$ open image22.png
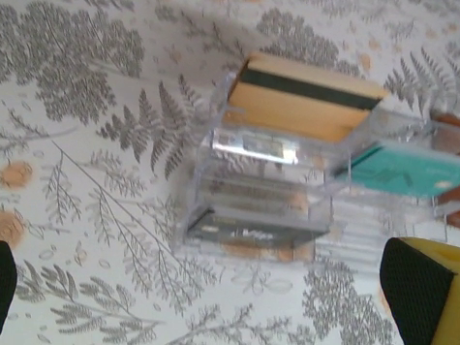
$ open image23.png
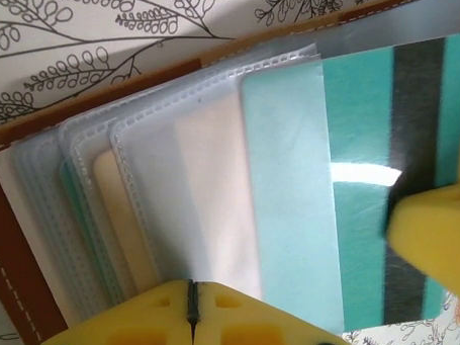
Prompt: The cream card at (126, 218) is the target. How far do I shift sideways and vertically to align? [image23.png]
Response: Left 0.5 inches, up 1.0 inches

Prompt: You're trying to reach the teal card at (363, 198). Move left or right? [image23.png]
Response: Right

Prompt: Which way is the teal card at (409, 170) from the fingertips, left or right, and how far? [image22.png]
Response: Right 5.9 inches

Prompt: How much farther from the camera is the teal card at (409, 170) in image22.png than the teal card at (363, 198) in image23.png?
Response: 6.2 inches

